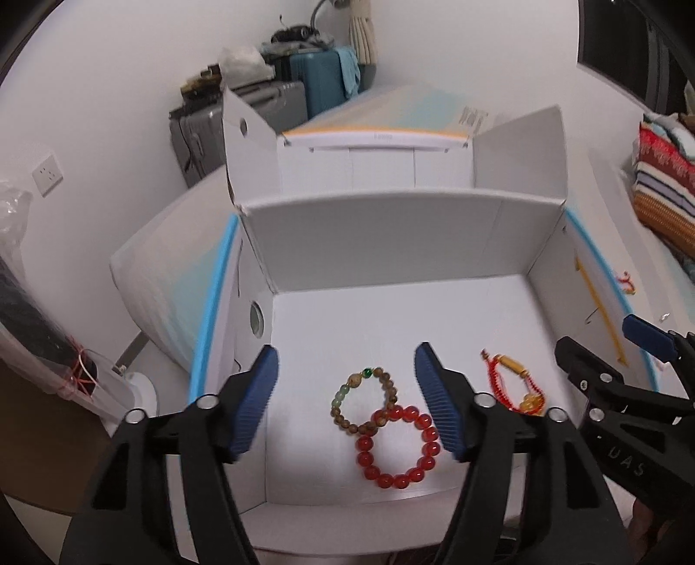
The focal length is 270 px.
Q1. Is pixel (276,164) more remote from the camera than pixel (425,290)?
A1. yes

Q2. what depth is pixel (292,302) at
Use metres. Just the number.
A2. 0.285

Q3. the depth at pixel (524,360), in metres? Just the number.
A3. 0.229

